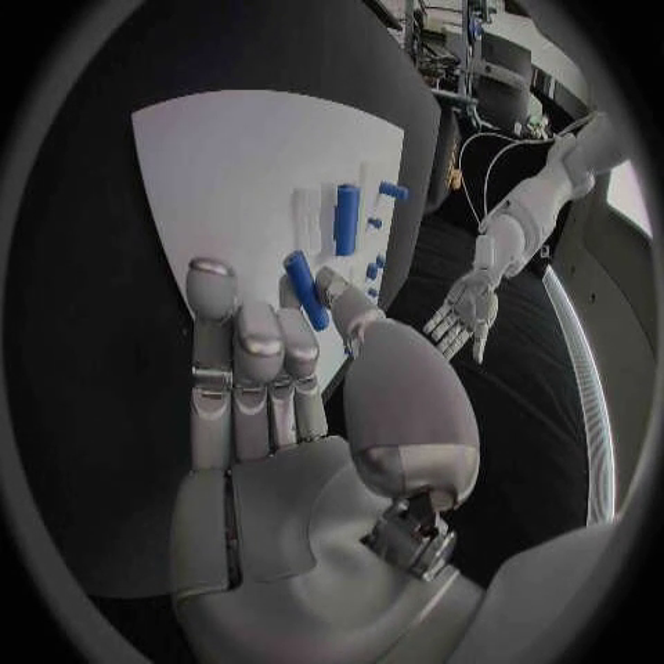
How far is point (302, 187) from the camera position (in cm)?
14.7

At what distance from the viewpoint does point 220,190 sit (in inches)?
3.74

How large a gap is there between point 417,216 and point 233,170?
24.41 inches

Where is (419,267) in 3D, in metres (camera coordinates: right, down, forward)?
(0.852, -0.475, 1.548)

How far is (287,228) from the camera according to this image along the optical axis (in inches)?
6.08

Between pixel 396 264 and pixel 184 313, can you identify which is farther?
pixel 396 264

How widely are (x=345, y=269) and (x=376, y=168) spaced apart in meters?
0.13

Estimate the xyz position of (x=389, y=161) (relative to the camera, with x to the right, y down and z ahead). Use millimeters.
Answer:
(102, -225, 247)

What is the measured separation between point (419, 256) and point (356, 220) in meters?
1.81

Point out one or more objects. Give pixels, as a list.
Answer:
- blue peg (306, 289)

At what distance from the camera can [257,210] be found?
12.4cm

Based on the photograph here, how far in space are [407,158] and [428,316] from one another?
1.04 meters

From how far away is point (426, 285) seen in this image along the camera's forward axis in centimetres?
138.4

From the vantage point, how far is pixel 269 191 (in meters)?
0.12

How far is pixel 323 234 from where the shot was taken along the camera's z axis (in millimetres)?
197

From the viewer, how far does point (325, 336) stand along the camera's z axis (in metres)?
0.30

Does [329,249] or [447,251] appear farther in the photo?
[447,251]

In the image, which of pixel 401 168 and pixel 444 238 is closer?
pixel 401 168
